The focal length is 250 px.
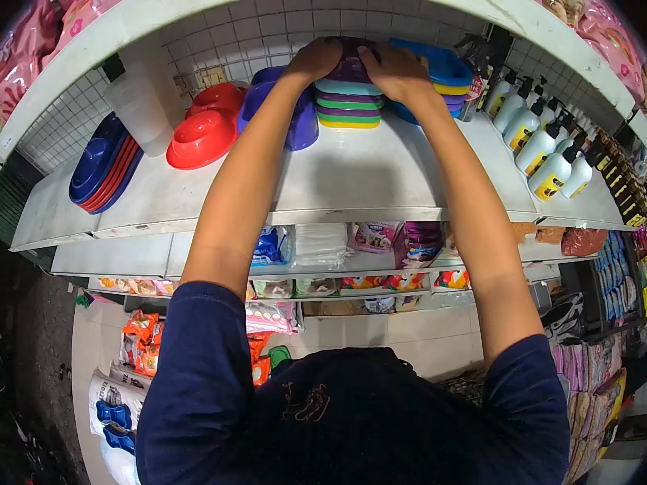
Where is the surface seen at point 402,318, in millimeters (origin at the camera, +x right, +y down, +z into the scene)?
(465, 445, 1366)

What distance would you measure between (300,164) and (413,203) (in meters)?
0.183

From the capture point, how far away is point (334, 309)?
137.5cm

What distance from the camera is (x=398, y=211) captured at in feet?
1.092

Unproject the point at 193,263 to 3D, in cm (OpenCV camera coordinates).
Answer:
(-12.9, 2.0, 22.3)

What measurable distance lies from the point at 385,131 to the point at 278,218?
0.255m

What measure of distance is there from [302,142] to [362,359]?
460 millimetres

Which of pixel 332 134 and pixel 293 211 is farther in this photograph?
pixel 332 134

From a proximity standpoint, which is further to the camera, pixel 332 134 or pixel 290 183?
pixel 332 134

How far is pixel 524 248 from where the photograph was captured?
63.1 centimetres

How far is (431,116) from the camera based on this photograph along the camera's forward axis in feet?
0.841

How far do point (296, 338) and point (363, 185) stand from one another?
4.045 ft

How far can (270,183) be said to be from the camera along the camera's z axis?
0.892 ft

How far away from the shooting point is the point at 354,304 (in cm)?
137.7

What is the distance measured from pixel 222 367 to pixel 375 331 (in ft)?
4.429

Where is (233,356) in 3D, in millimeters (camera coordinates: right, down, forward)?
(-78, 98, 190)

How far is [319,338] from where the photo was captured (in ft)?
4.540

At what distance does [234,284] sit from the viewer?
239mm

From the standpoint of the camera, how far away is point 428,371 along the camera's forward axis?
1357 millimetres

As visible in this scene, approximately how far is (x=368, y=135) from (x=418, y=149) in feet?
0.301
